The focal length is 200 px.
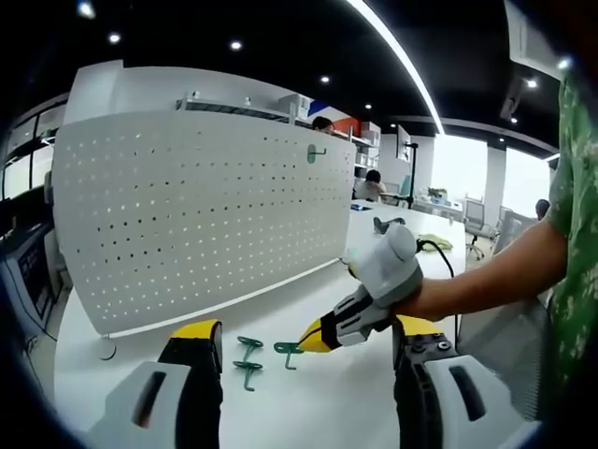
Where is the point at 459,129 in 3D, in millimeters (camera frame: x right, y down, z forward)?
(4098, -2620, 3484)

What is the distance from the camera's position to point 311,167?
448 mm

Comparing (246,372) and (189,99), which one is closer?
(246,372)

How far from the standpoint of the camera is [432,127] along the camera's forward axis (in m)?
4.232

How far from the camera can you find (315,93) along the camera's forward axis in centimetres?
330.6

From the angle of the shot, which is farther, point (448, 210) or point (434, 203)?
point (434, 203)

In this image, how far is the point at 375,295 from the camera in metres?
0.184

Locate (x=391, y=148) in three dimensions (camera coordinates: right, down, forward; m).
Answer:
(2.467, -2.281, 4.867)

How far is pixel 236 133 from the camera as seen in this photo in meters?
0.302

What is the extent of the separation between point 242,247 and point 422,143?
6.056 metres

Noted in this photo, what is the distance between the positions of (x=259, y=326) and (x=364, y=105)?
16.570 feet

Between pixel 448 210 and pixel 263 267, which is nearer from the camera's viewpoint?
pixel 263 267

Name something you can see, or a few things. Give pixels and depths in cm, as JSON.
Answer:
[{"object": "yellow cloth", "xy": [443, 244], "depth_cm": 78.6}, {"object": "white perforated mounting plate", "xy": [205, 215], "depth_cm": 30.5}]

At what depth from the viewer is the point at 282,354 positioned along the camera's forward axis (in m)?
0.272

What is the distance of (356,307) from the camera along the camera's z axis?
0.779 ft

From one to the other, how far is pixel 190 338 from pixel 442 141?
6.175 meters

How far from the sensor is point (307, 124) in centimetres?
282.5

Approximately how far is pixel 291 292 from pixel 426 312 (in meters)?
0.323
